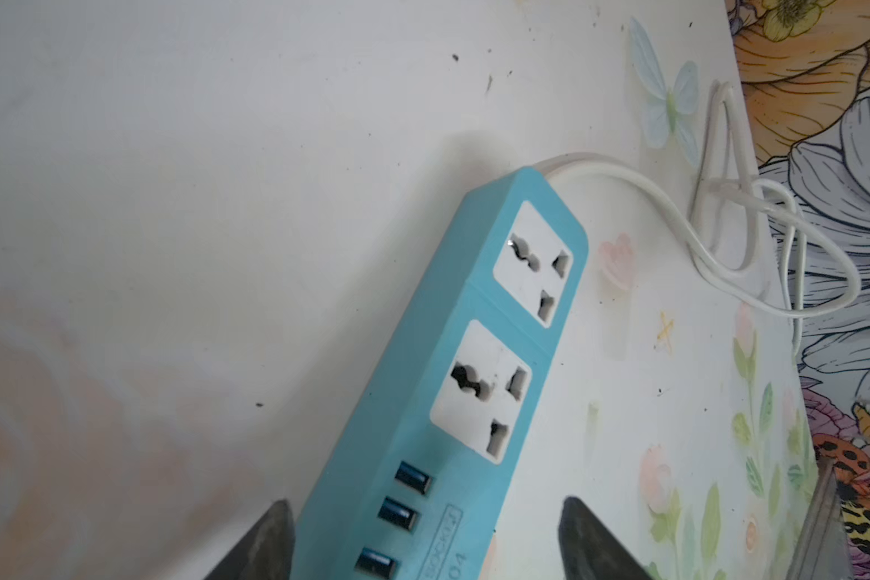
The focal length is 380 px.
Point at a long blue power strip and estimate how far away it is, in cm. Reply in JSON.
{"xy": [400, 514], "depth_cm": 10.6}
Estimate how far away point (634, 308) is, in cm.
23.6
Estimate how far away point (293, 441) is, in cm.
12.0
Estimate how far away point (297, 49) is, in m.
0.128
